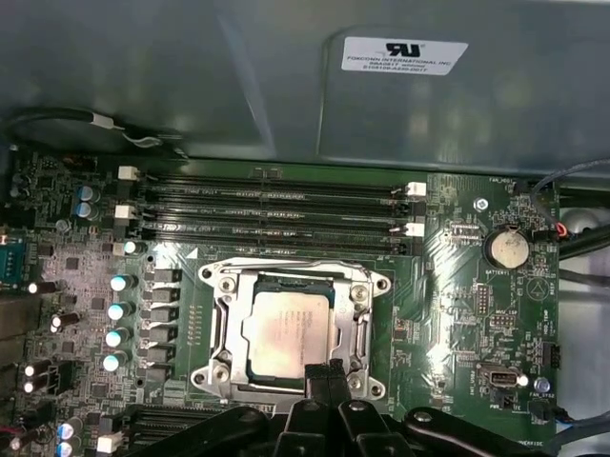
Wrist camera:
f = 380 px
Measured from the camera, the silvery cpu cover is eight inches away.
The coin battery is approximately one inch in width.
The camera depth at the coin battery is eight inches.
